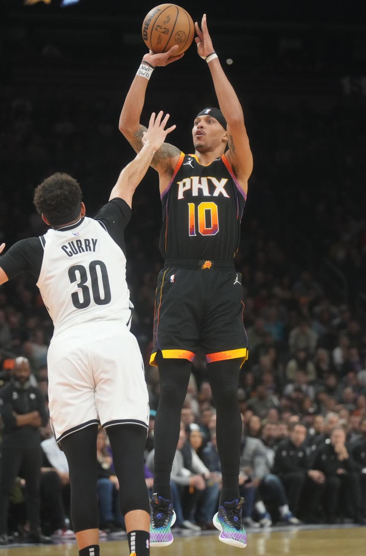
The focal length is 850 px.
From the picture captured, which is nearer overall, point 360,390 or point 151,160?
point 151,160

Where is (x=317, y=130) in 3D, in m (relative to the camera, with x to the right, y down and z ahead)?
(3.54, -3.88, 22.38)

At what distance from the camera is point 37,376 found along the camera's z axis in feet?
43.7

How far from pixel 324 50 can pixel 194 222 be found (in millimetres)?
18642

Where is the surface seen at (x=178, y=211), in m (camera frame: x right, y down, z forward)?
(-0.03, -0.49, 6.36)

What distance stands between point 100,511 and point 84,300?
7.28 m

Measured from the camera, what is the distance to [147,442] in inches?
482

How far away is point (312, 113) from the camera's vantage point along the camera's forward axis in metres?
22.6

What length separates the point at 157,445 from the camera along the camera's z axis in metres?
6.06

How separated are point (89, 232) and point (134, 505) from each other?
1646 mm

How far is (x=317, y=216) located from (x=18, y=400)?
1181 cm

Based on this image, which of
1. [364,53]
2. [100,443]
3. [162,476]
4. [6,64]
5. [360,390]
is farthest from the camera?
[364,53]

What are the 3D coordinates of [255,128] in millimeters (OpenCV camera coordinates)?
(1862, -3867, 21969)

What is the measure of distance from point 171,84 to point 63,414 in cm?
1819

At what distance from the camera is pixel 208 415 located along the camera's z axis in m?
13.0

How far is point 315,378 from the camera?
16.3 m

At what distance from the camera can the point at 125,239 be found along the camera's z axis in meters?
18.9

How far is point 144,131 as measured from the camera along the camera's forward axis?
6.46 metres

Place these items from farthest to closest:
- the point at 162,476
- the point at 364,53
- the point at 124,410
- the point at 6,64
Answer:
1. the point at 364,53
2. the point at 6,64
3. the point at 162,476
4. the point at 124,410

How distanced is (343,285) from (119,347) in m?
15.0

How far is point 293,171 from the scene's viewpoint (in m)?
22.0

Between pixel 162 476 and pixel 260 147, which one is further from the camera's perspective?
pixel 260 147

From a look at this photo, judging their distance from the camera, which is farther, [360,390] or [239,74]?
[239,74]
